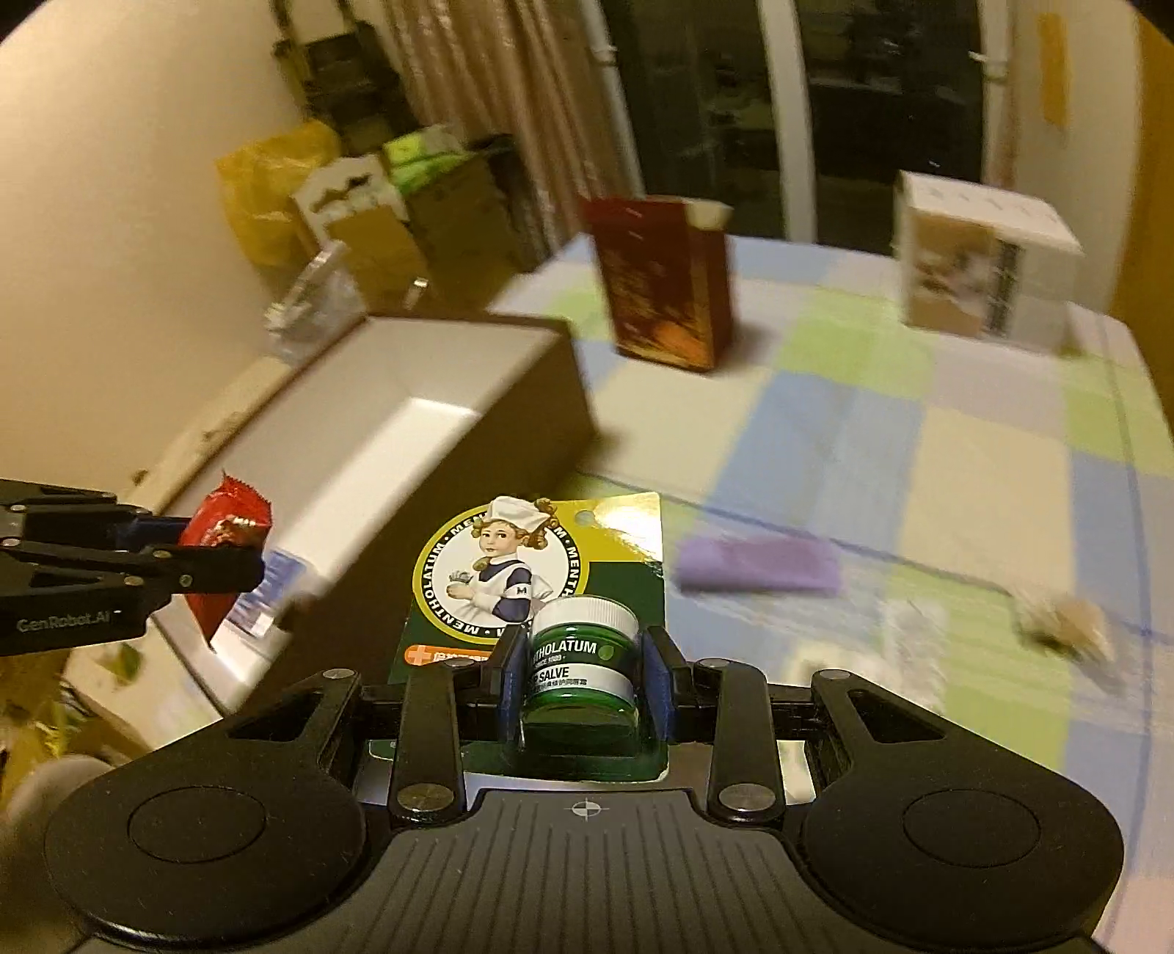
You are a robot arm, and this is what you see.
[INFO] breadth of the hard little salve jar located at (585,641) (inches): 1
